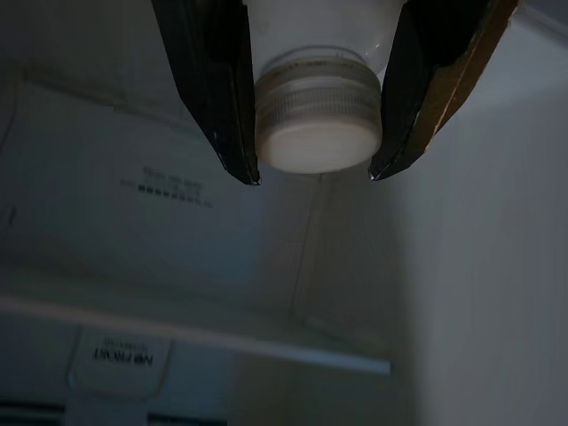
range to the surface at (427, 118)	7.2 centimetres
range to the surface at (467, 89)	6.7 centimetres
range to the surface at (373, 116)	8.2 centimetres
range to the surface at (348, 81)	8.0 centimetres
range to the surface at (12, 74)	35.4 centimetres
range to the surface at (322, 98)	7.9 centimetres
